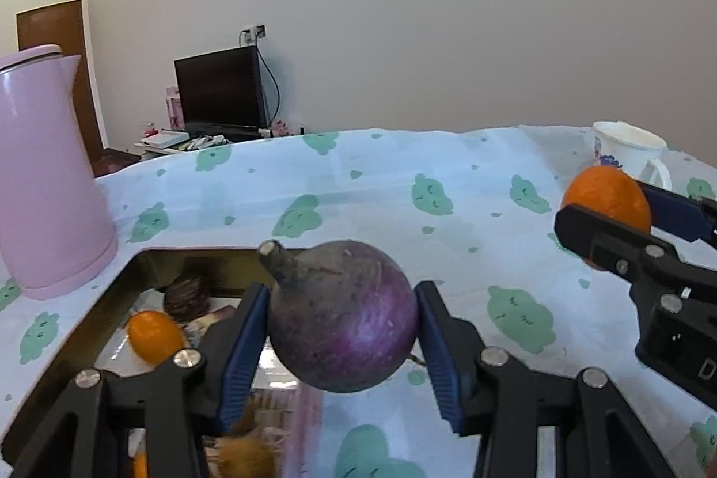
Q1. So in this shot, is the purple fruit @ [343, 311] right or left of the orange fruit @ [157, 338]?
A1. Right

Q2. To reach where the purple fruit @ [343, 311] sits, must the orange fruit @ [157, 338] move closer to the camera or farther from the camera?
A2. Closer

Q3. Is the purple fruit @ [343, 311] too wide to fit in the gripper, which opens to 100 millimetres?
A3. Nope

